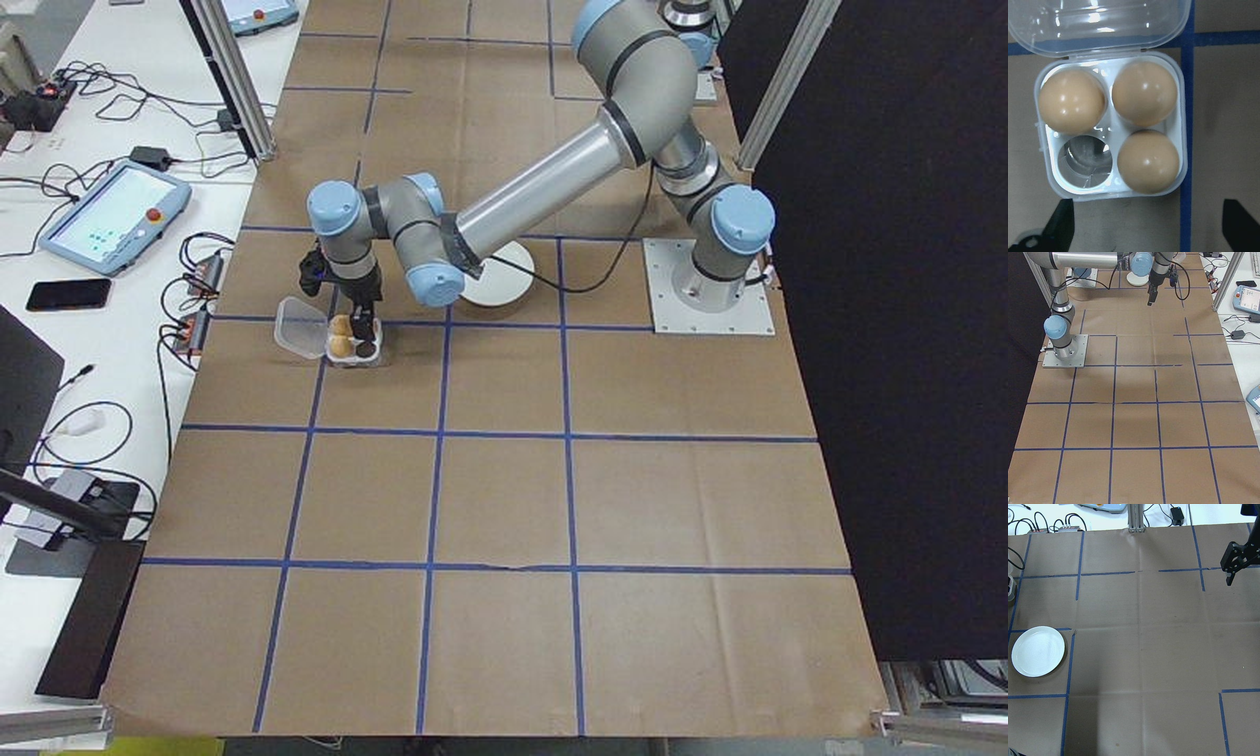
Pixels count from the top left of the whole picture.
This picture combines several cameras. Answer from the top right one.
In terms of distance to the camera, between pixel (1148, 121) and pixel (1091, 196) the larger belongs to pixel (1091, 196).
In terms of distance to the camera, between pixel (1048, 236) and the open egg tray at pixel (1048, 157) the larger belongs to the open egg tray at pixel (1048, 157).
In terms of distance to the camera, between pixel (1225, 148) and pixel (1237, 231) the larger belongs to pixel (1225, 148).
